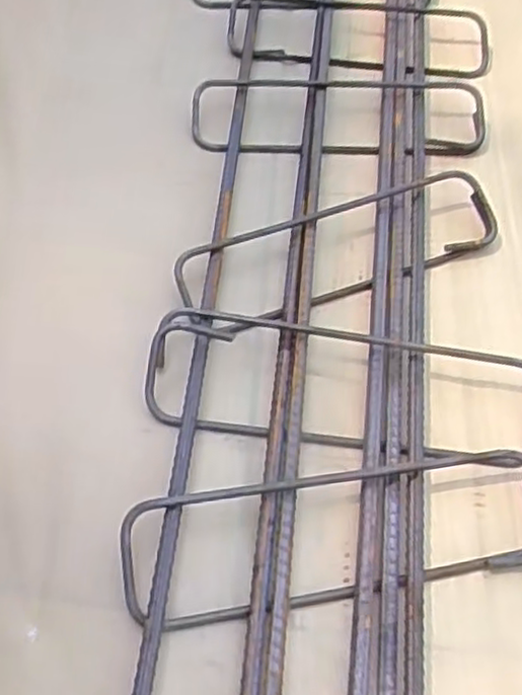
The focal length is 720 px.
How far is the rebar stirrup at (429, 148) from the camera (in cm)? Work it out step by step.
Opposite edges: (191, 116), (485, 116)
Physical span ~ 31.0 cm
Apparent span = 485 - 191 = 294 px
Distance from the camera = focal length * physical span / apparent span = 720 * 31.0 / 294 = 75.9 cm
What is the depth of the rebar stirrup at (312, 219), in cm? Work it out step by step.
Opposite edges: (180, 296), (489, 203)
Physical span ~ 29.0 cm
Apparent span = sqrt((489 - 180)**2 + (296 - 203)**2) = 323 px
Distance from the camera = focal length * physical span / apparent span = 720 * 29.0 / 323 = 64.6 cm
